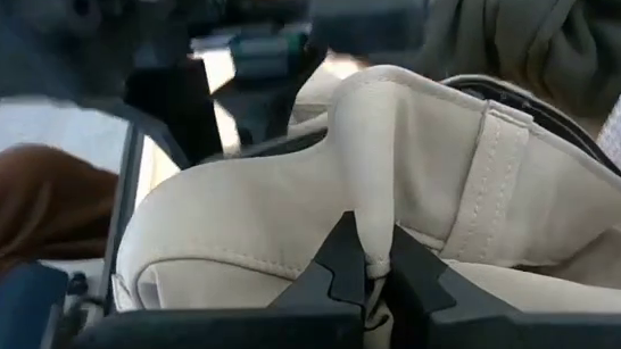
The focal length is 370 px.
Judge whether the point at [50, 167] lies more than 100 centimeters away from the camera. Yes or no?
No
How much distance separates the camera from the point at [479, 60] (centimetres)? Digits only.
27.1
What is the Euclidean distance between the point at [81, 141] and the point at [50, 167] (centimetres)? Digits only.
98.3
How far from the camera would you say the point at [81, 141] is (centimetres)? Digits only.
148.4
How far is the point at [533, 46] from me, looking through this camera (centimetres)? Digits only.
23.2
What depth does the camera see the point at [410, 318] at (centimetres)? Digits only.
6.7
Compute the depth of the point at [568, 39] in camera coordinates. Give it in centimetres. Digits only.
22.4
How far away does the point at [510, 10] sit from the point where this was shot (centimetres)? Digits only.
23.7
